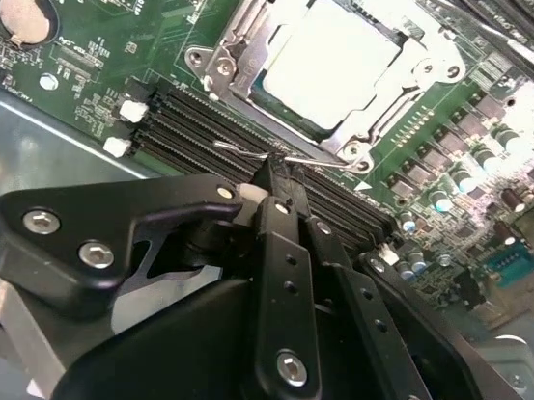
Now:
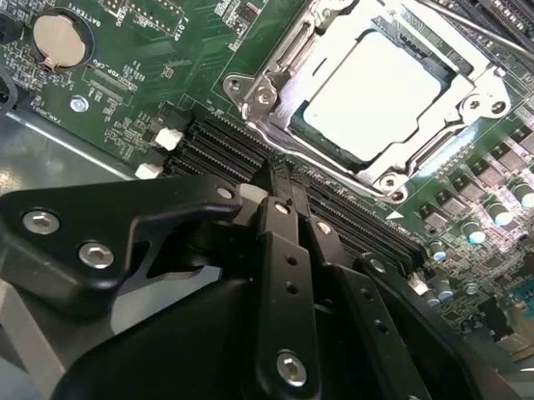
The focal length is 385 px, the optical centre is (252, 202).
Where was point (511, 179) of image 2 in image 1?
[473, 145]
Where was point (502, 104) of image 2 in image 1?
[457, 69]
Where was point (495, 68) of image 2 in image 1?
[445, 32]
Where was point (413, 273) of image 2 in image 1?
[384, 243]
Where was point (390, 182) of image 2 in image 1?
[354, 151]
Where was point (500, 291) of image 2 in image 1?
[474, 262]
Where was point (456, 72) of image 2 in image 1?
[408, 37]
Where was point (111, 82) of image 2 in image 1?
[78, 59]
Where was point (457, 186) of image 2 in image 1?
[420, 154]
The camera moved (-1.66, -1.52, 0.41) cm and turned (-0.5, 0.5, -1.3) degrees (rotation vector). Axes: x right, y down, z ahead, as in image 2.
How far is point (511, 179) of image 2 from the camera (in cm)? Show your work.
Match in image 1: (473, 145)
Lens distortion: small
Corrected for the turn = (473, 145) rotated by (0.5, -0.5, 1.3) degrees = (470, 147)
Disparity in x = 470 - 511 = -41 px
Pixels from centre = 470 - 252 = 218 px
Depth = (focal length × move right - pixels from centre × move ahead) / disparity = (385 × (-1.66) - 218 × 0.41) / (-41) = (-639.1 - 89.38) / (-41) = -728.48 / (-41) = 17.8 cm
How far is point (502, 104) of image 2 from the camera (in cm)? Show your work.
Match in image 1: (457, 69)
Lens distortion: small
Corrected for the turn = (457, 69) rotated by (0.5, -0.5, 1.3) degrees = (456, 71)
Disparity in x = 456 - 502 = -46 px
Pixels from centre = 456 - 252 = 204 px
Depth = (focal length × move right - pixels from centre × move ahead) / disparity = (385 × (-1.66) - 204 × 0.41) / (-46) = (-639.1 - 83.64) / (-46) = -722.74 / (-46) = 15.7 cm
